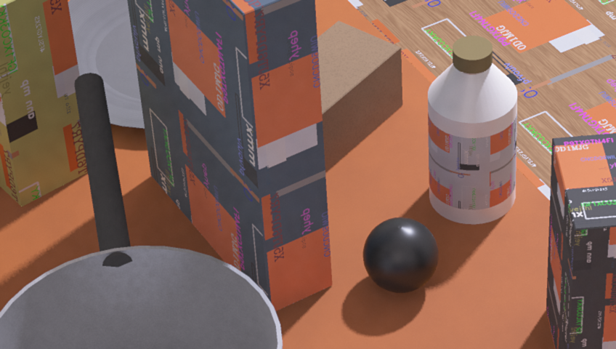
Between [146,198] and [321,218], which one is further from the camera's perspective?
[146,198]

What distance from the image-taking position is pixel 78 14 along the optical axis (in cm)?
180.1

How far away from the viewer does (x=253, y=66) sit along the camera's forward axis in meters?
1.37

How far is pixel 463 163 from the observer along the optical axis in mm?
1548

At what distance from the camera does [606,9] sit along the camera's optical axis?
313.7 centimetres

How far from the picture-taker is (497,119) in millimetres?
1524

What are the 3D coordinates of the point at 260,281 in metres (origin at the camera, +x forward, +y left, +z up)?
(1.512, 0.035, -0.079)

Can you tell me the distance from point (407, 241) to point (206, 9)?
239 millimetres

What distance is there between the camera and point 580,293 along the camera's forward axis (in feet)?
4.50

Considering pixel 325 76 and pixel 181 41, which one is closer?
pixel 181 41

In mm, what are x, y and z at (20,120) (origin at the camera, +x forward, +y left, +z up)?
(1581, 223, 42)

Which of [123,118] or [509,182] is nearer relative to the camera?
[509,182]

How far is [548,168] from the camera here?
2863 mm

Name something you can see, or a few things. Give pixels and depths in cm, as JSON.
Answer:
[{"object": "bottle", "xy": [472, 136], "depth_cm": 152.9}]

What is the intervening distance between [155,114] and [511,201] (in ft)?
0.94

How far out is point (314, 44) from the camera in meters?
1.39

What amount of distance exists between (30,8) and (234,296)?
0.29 meters

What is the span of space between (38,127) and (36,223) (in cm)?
7.8
